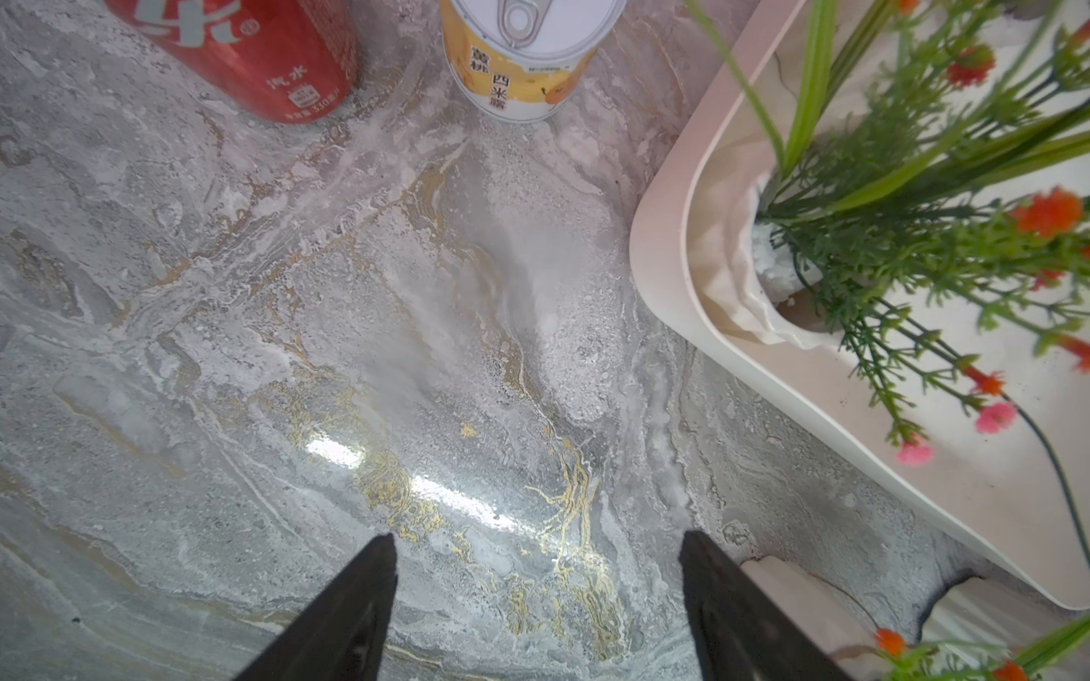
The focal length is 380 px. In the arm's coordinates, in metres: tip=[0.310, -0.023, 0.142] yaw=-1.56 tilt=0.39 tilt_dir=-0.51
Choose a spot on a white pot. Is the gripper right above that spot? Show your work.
White pot: pixel (985, 490)
Spot straight below the gripper: (496, 396)
Error right in the picture ≈ 0.365 m
Error up in the picture ≈ -0.088 m
Picture right, in the arm's axes = (cos(yaw), sin(yaw)) = (cos(-1.56), sin(-1.56)) = (0.011, -1.000)
Picture up, in the arm's axes = (-sin(yaw), cos(yaw)) = (1.000, 0.011)
Move = error right × picture right + error up × picture up = 0.365 × (0.011, -1.000) + (-0.088) × (1.000, 0.011) = (-0.084, -0.366) m
Goal = tip + move = (0.310, -0.023) + (-0.084, -0.366) = (0.226, -0.389) m
Distance to move = √((-0.084)² + (-0.366)²) = 0.376 m
Lined up (within 0.02 m)? 0.376 ≥ 0.02, so no
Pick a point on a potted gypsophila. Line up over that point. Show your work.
Potted gypsophila: pixel (880, 218)
Spot straight below the gripper: (496, 396)
Error right in the picture ≈ 0.109 m
Error up in the picture ≈ 0.079 m
Picture right, in the arm's axes = (cos(yaw), sin(yaw)) = (cos(-1.56), sin(-1.56)) = (0.011, -1.000)
Picture up, in the arm's axes = (-sin(yaw), cos(yaw)) = (1.000, 0.011)
Move = error right × picture right + error up × picture up = 0.109 × (0.011, -1.000) + 0.079 × (1.000, 0.011) = (0.080, -0.108) m
Goal = tip + move = (0.310, -0.023) + (0.080, -0.108) = (0.390, -0.131) m
Distance to move = √(0.080² + (-0.108)²) = 0.134 m
Lined up before moving (within 0.02 m)? 0.134 ≥ 0.02, so no
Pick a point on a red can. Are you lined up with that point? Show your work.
Red can: pixel (274, 50)
Spot straight below the gripper: (496, 396)
Error right in the picture ≈ -0.076 m
Error up in the picture ≈ 0.135 m
Picture right, in the arm's axes = (cos(yaw), sin(yaw)) = (cos(-1.56), sin(-1.56)) = (0.011, -1.000)
Picture up, in the arm's axes = (-sin(yaw), cos(yaw)) = (1.000, 0.011)
Move = error right × picture right + error up × picture up = -0.076 × (0.011, -1.000) + 0.135 × (1.000, 0.011) = (0.134, 0.077) m
Goal = tip + move = (0.310, -0.023) + (0.134, 0.077) = (0.444, 0.054) m
Distance to move = √(0.134² + 0.077²) = 0.155 m
Lined up (within 0.02 m)? 0.155 ≥ 0.02, so no
